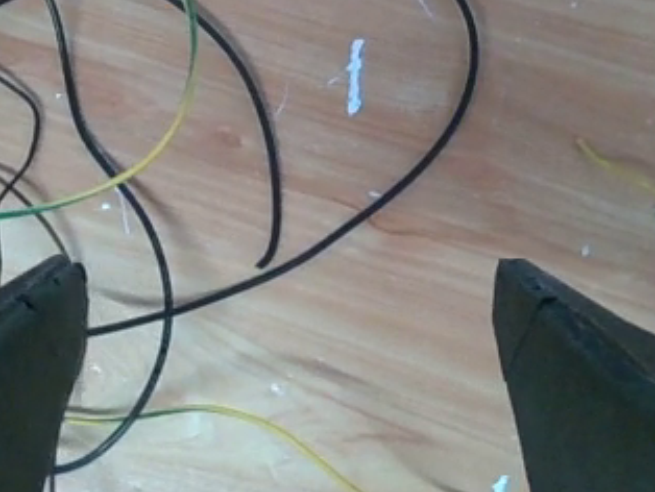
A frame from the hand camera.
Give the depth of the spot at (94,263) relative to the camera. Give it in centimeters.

It's about 27.7 centimeters away.

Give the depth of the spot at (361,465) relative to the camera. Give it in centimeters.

It's about 26.9 centimeters away.

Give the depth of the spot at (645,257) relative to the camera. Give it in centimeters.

It's about 26.4 centimeters away.

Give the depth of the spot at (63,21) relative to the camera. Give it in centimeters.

It's about 28.0 centimeters away.

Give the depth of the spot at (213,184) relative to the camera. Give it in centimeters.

It's about 27.5 centimeters away.

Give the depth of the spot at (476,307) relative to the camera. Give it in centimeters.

It's about 26.8 centimeters away.

